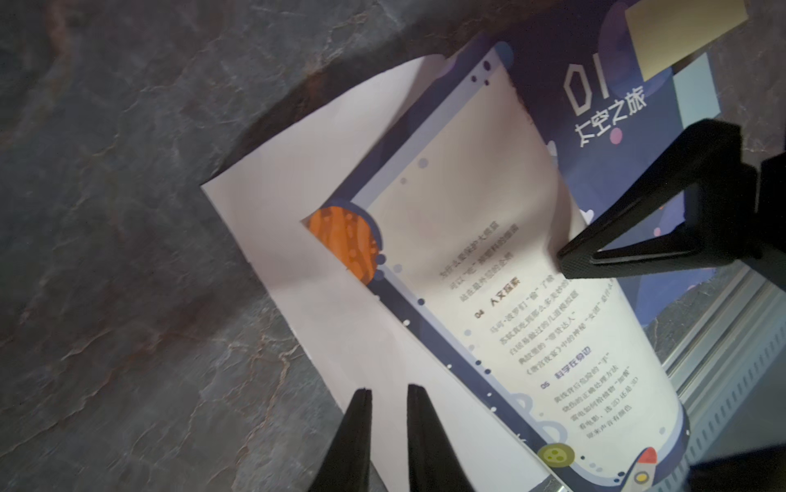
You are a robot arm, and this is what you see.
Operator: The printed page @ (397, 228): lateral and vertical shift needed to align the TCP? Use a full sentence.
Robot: Aiming the tool tip at the printed page @ (397, 228) without moving forward requires 0.4 cm right and 2.4 cm up.
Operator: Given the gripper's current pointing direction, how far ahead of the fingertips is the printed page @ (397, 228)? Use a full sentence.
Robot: The forward distance from the fingertips along the approach axis to the printed page @ (397, 228) is 8.3 cm.
